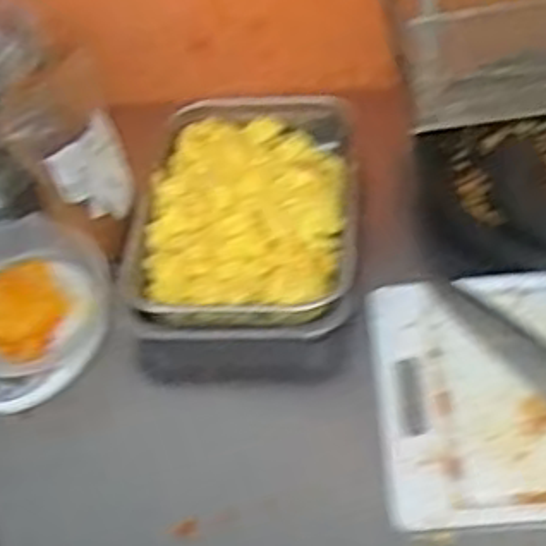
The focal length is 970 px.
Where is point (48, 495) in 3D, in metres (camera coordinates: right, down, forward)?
(-0.181, 0.180, 0.790)

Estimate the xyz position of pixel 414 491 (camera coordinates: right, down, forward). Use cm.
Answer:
(10.9, 16.9, 73.6)

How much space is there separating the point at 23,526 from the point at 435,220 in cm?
44.7

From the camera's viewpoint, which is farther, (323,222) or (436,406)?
(323,222)

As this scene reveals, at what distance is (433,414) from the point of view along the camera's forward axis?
0.775m

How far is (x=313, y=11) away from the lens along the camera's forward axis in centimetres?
103.9

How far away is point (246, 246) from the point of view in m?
0.864

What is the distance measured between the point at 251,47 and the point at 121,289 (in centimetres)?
35.3

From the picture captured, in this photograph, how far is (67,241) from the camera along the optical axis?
0.895m

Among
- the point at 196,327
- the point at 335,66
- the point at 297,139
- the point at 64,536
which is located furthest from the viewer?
the point at 335,66

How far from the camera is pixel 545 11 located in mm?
831

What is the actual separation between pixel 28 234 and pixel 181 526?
0.311 metres

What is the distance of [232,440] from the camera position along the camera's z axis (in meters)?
0.807

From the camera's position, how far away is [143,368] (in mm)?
863

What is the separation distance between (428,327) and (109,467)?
0.296m

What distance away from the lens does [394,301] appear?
847 millimetres

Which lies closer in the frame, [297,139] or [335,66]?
[297,139]

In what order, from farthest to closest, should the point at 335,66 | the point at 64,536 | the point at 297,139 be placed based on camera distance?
the point at 335,66 > the point at 297,139 > the point at 64,536

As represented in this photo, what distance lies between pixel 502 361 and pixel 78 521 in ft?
1.214

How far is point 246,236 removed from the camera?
2.853 feet

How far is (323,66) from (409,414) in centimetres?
46.7

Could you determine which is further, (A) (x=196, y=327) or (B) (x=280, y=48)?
(B) (x=280, y=48)

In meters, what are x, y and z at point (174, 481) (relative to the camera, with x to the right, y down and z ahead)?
(-0.080, 0.170, 0.791)
